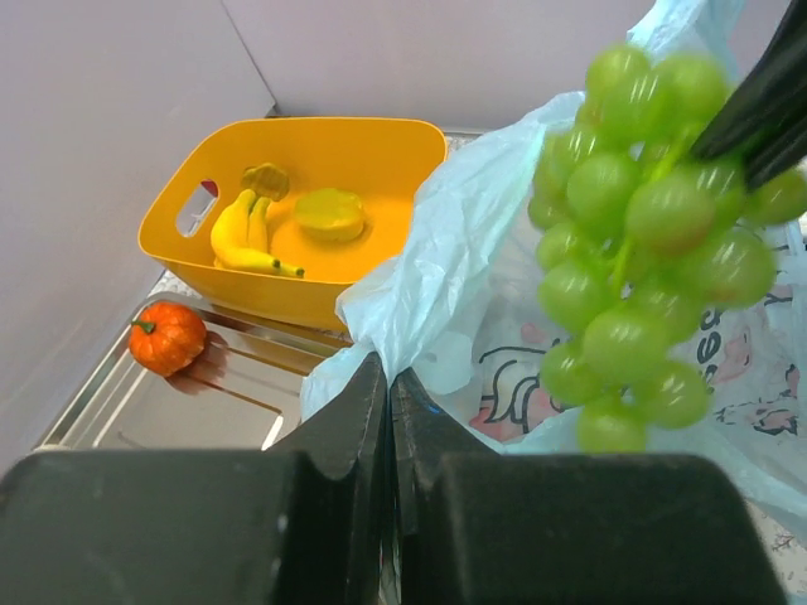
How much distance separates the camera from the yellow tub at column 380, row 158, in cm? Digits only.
55.1
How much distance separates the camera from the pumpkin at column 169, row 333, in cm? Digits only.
51.8
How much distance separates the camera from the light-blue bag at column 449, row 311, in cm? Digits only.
13.7
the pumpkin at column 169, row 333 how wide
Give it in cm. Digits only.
7.4
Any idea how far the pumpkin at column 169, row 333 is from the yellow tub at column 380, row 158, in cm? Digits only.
29.5
